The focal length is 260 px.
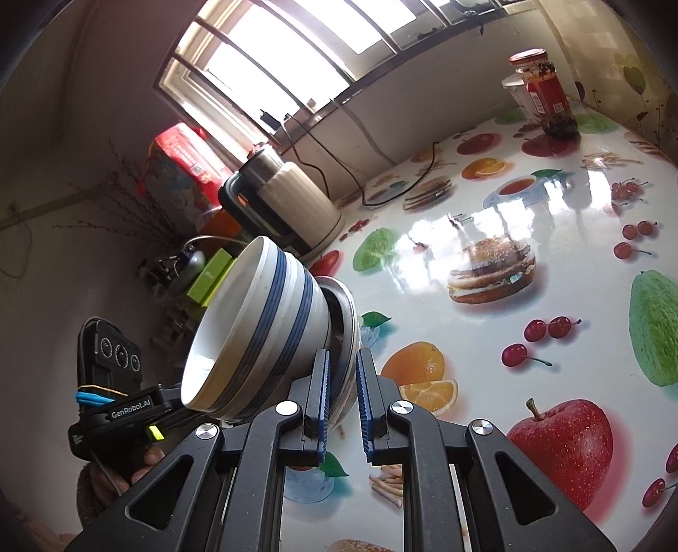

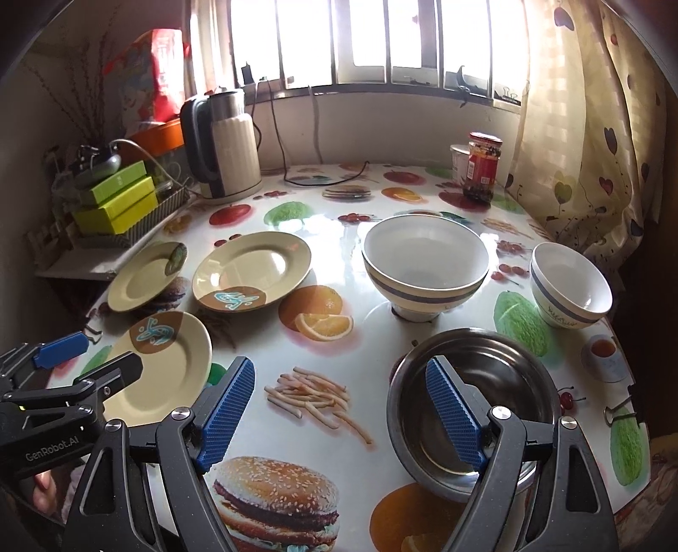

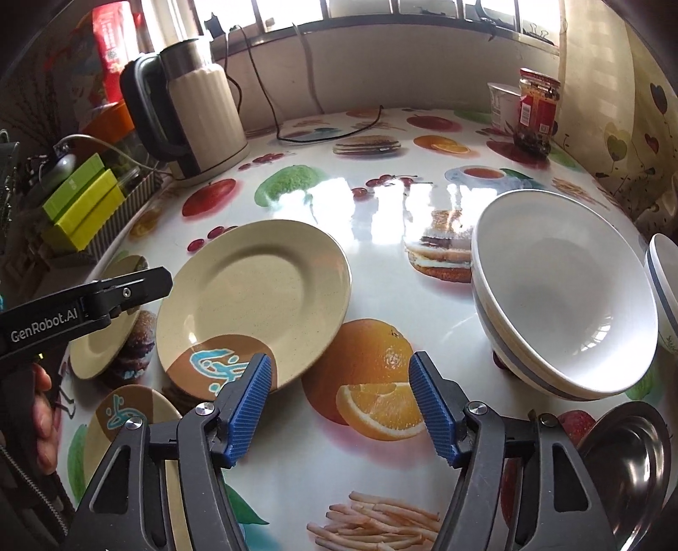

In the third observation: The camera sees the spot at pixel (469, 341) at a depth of 13.9 cm.
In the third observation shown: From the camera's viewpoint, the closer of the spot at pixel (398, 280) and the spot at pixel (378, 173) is the spot at pixel (398, 280).
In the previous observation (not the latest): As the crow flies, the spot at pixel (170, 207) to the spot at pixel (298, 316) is 48.8 cm.
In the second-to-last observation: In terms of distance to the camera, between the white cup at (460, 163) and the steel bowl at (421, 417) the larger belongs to the white cup.
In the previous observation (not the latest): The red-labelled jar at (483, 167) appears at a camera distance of 39.0 cm.
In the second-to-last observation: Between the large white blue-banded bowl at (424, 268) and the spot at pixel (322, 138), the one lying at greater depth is the spot at pixel (322, 138).
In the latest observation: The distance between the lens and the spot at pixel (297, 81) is 42.3 cm.
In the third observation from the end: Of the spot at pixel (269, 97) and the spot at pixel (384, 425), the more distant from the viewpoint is the spot at pixel (269, 97).
